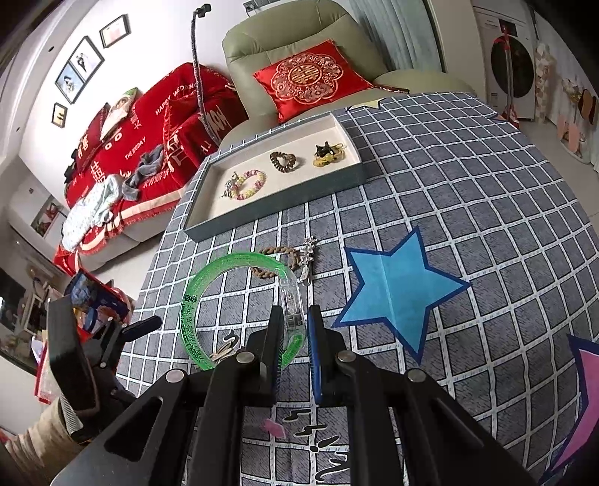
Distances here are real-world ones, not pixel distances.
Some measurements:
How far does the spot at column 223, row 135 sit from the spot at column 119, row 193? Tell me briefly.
About 94.5 cm, straight-line.
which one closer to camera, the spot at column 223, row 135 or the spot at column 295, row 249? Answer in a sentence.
The spot at column 295, row 249 is closer to the camera.
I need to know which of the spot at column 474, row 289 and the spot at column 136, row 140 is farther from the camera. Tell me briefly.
the spot at column 136, row 140
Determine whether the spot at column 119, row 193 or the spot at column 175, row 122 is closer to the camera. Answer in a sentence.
The spot at column 175, row 122 is closest.
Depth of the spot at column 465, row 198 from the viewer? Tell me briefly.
Around 21.5 cm.
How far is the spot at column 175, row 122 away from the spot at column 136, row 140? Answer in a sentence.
My estimate is 80.1 cm.
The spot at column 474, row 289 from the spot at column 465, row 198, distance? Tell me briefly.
Best guess: 11.9 cm.
